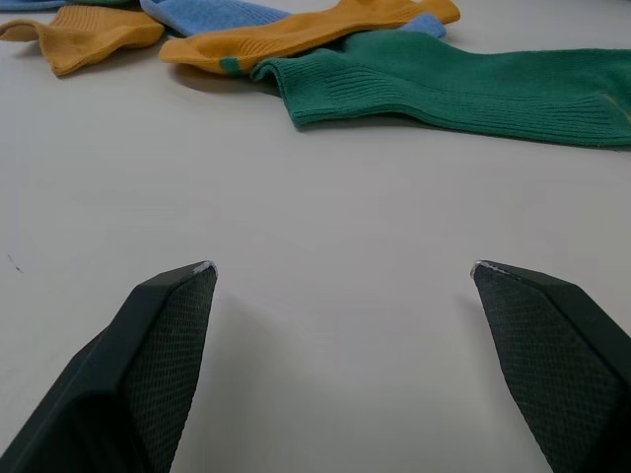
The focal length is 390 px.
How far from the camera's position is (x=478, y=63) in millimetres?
219

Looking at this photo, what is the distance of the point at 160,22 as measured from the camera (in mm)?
268

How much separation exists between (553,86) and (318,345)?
0.638 feet

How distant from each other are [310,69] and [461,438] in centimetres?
17.5

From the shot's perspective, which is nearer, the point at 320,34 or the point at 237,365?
the point at 237,365

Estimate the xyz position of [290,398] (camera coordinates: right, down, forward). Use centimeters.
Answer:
(-0.7, 4.1, 9.6)

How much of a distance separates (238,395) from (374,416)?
0.111 feet

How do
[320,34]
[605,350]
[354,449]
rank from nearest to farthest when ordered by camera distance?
1. [605,350]
2. [354,449]
3. [320,34]

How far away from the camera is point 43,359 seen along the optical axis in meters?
0.101

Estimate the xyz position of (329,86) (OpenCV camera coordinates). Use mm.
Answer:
(7, -75, 194)

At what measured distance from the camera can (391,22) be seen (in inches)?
9.72

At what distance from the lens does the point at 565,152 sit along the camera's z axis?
0.583 ft

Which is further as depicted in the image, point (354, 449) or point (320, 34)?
point (320, 34)

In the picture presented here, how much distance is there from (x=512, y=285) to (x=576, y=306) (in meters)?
0.016

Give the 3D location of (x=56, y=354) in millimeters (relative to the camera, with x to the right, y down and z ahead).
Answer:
(-70, 32, 102)

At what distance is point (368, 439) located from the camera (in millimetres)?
90

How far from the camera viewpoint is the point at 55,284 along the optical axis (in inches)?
4.63

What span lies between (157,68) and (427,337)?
21.6 cm

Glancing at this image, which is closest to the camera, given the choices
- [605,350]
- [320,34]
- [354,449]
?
[605,350]

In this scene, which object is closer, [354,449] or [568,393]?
[568,393]

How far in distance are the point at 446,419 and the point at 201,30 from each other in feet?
0.882

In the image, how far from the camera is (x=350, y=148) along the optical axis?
0.573 ft

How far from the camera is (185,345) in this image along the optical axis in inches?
3.11
